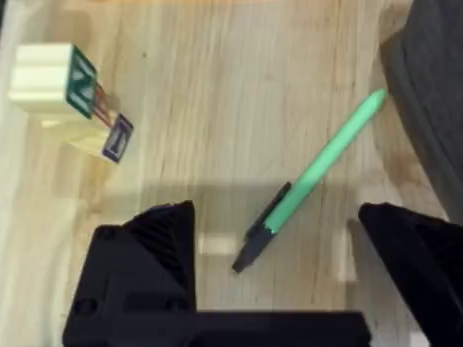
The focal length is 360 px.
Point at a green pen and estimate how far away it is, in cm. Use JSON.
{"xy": [281, 209], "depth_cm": 22.2}
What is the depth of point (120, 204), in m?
0.248
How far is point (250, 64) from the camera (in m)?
0.253
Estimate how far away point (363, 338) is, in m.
0.102
